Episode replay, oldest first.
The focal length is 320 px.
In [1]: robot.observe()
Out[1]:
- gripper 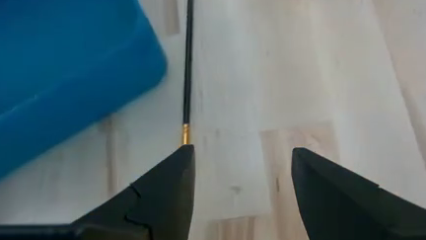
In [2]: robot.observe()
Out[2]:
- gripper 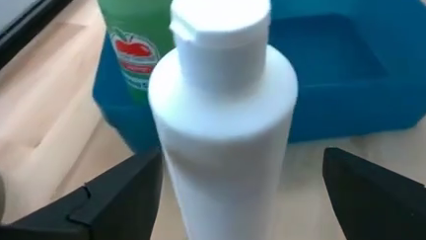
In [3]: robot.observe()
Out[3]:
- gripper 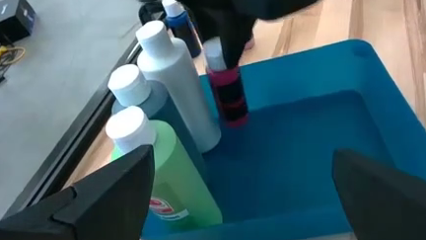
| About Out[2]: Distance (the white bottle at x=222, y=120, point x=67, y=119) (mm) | 228 |
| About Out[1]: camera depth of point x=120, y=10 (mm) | 241 |
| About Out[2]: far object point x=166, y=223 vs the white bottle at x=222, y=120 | point x=166, y=223 |
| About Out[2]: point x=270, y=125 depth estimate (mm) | 92 |
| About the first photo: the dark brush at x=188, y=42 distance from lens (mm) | 223 |
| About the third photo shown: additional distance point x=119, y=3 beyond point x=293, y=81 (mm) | 2472 |
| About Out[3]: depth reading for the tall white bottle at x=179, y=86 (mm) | 302 |
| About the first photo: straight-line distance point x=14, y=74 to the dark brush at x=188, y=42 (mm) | 142 |
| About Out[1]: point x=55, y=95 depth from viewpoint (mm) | 163 |
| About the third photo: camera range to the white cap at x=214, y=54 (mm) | 296 |
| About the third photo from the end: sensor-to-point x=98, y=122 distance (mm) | 223 |
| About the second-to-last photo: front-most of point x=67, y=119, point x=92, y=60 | point x=67, y=119 |
